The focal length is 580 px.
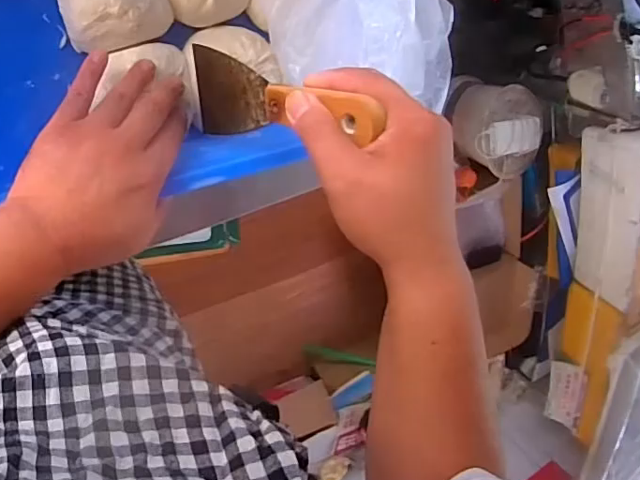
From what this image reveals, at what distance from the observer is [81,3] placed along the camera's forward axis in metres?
0.373

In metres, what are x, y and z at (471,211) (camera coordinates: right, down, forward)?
(0.455, -0.078, 1.671)

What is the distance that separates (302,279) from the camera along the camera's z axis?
5.219 ft

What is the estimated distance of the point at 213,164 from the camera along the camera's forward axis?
1.377 ft

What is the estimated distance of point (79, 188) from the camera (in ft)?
1.104

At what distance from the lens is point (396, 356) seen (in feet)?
1.142

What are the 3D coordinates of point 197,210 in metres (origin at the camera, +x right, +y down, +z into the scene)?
(-0.146, -0.035, 0.675)

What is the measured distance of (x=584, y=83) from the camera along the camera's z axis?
3.982 feet

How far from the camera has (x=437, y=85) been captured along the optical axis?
438mm

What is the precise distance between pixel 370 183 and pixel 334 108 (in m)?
0.049

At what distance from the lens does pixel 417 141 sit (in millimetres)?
313

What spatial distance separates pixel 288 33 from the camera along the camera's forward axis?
16.71 inches

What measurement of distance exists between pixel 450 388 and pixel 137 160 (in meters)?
0.246

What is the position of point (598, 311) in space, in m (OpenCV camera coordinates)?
(0.766, 0.182, 1.417)
